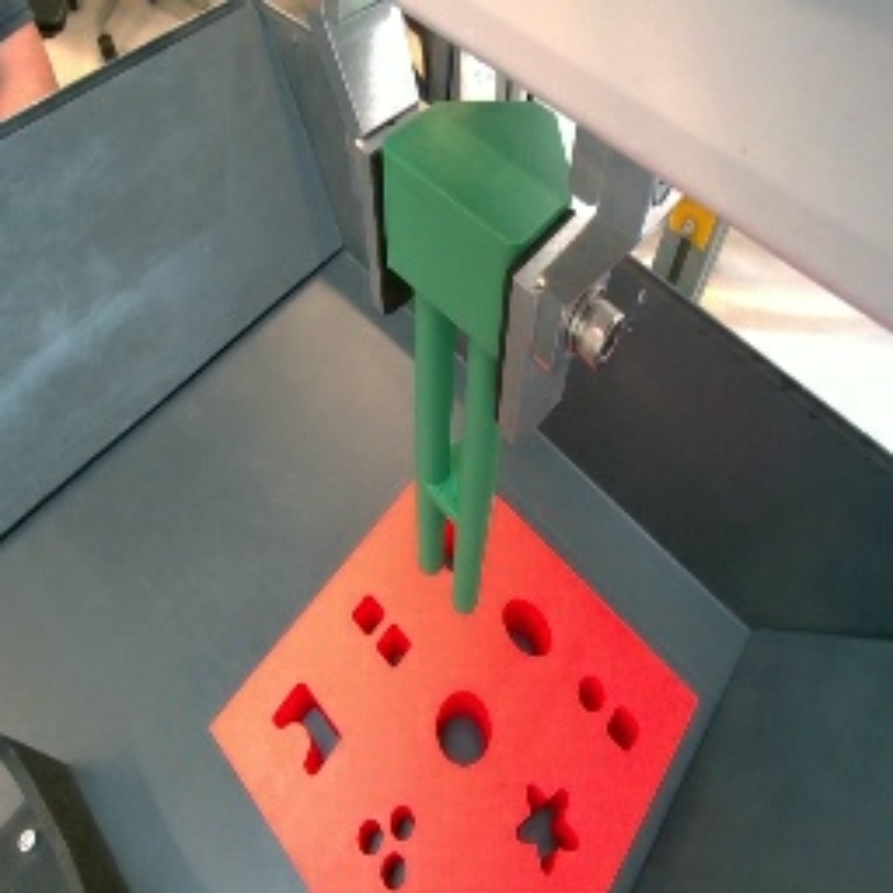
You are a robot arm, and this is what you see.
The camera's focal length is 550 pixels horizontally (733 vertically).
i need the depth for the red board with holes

0.351 metres.

